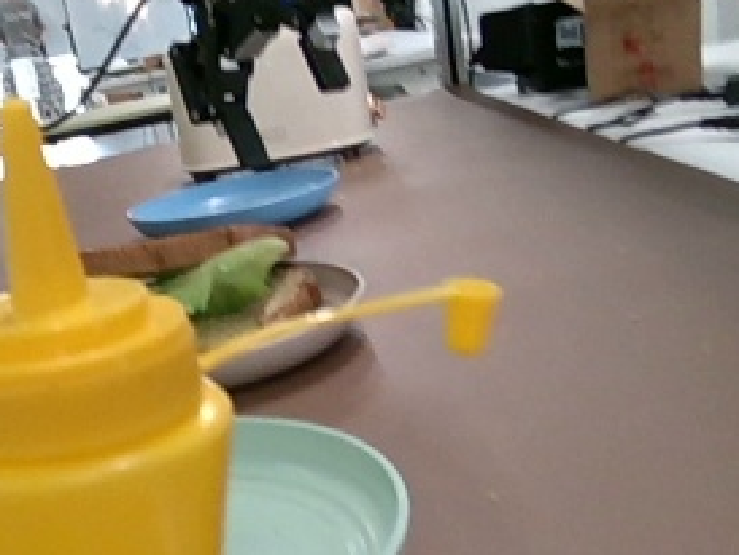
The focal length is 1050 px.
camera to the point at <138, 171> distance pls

145.4 cm

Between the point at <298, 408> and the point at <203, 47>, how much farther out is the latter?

20.9 cm

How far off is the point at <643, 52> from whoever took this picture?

133.9 cm

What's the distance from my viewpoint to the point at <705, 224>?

71.6 cm

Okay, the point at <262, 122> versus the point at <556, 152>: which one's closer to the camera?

the point at <556, 152>

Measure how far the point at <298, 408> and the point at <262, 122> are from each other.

76.1 cm

